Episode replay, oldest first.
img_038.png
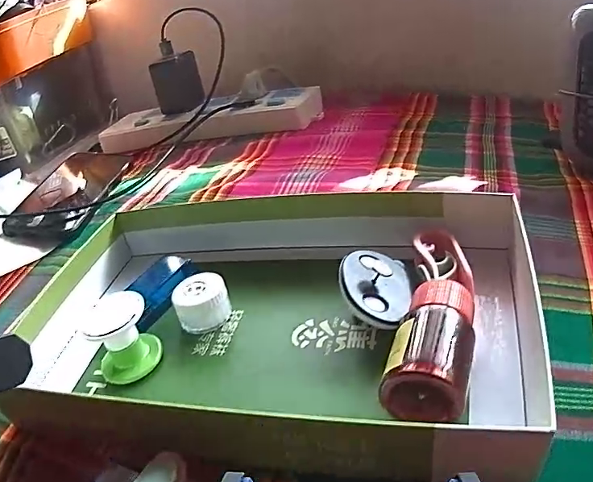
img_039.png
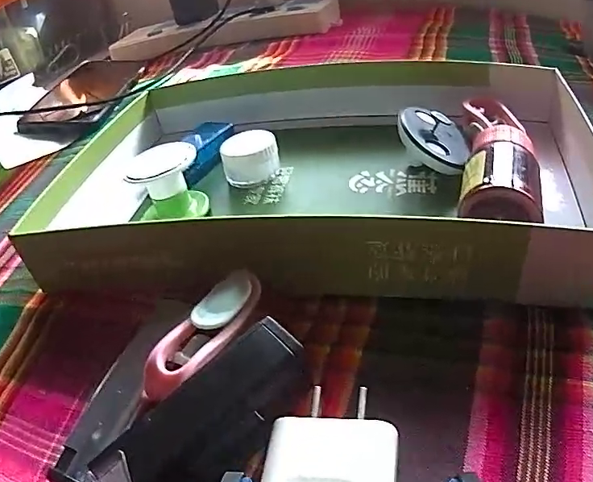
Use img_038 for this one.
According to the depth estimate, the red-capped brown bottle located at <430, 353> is 6 inches from the camera.
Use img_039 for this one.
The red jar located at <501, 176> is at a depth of 6 inches.
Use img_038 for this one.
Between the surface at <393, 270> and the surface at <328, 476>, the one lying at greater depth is the surface at <393, 270>.
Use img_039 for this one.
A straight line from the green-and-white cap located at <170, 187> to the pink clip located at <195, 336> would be 3 inches long.
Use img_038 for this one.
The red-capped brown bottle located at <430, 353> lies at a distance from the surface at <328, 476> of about 2 inches.
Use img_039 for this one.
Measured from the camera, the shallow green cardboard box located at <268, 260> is 7 inches away.
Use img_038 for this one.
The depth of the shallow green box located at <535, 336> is 7 inches.
